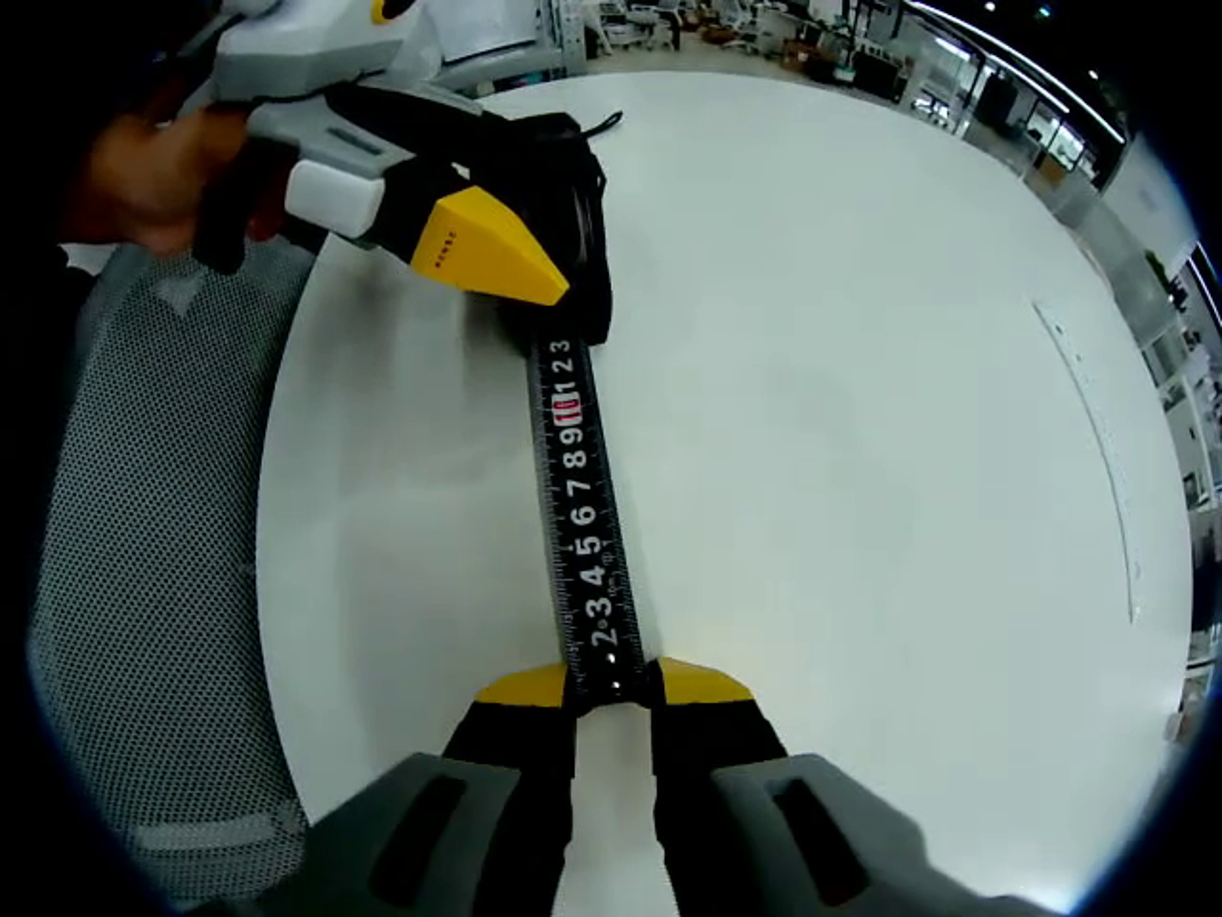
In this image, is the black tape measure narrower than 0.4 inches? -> No.
